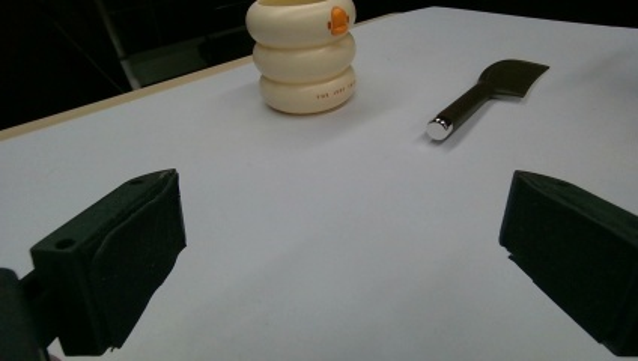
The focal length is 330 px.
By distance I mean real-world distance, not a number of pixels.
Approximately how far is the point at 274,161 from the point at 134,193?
195mm

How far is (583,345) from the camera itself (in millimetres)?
143

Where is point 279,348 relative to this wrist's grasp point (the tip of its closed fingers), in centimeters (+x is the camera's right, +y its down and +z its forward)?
(-2.8, 7.6, 3.9)

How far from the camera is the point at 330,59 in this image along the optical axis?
29.6 cm

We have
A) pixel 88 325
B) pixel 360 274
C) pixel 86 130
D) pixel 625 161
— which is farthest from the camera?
pixel 86 130

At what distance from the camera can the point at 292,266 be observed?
7.34 inches

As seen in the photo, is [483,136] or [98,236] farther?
[483,136]

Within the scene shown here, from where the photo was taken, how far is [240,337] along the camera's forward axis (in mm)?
156

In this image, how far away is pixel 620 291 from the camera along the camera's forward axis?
0.206 feet

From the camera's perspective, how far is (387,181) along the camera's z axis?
241 mm

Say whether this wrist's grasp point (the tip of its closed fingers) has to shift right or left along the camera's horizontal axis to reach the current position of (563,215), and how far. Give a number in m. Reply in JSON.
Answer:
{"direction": "right", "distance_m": 0.045}

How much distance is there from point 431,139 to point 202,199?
193mm

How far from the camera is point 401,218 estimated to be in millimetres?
210

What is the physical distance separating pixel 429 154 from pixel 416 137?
1.03 inches

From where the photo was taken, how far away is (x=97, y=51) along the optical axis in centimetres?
143.9

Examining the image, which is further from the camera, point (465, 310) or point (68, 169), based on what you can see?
point (68, 169)

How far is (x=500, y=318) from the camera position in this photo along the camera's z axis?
0.155 meters

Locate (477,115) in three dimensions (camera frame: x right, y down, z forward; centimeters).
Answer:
(15.0, -6.2, 30.8)

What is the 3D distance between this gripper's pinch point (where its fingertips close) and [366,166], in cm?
14.8

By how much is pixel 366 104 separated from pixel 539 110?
163 millimetres

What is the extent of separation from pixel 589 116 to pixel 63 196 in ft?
1.481

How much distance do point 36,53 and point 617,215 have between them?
177.9cm

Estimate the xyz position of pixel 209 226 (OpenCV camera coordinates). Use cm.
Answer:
(-7.3, 3.0, 21.7)

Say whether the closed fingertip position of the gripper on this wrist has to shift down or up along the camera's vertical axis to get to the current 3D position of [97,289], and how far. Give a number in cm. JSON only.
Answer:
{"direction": "down", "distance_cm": 1.8}

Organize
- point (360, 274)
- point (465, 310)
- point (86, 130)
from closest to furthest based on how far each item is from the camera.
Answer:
point (465, 310)
point (360, 274)
point (86, 130)

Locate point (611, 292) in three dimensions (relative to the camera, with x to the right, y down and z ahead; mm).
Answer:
(58, 22, 64)

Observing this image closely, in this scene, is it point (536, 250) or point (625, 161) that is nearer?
point (536, 250)
